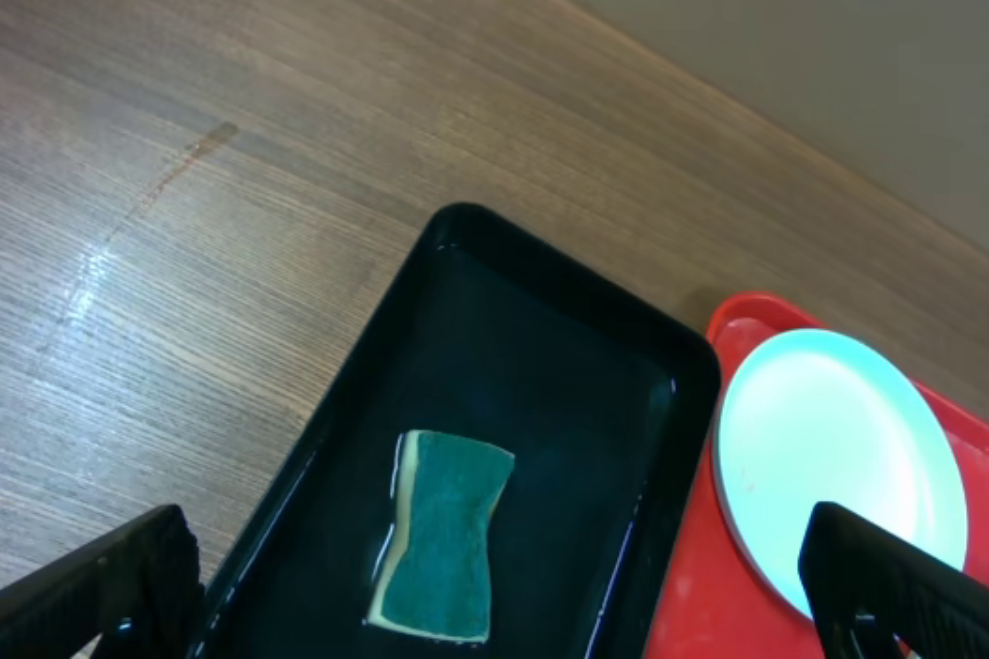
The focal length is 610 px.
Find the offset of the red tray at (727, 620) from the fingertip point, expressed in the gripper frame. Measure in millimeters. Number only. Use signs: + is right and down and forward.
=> +127, +225, +159
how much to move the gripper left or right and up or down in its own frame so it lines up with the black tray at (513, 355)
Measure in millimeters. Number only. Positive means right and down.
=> +8, +99
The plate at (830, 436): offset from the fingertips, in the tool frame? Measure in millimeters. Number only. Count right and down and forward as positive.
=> +218, +170, +255
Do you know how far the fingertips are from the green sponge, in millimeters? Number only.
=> 199
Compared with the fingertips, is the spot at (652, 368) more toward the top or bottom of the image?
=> top
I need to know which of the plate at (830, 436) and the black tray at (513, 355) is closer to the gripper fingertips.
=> black tray
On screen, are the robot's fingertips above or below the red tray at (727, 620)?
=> above
